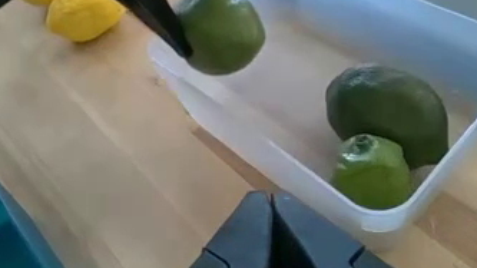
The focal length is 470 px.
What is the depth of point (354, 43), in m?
0.34
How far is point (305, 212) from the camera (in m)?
0.09
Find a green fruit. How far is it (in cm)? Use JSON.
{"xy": [384, 103], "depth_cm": 25.1}
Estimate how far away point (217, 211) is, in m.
0.29
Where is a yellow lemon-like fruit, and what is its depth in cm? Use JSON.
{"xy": [85, 10], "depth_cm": 38.6}
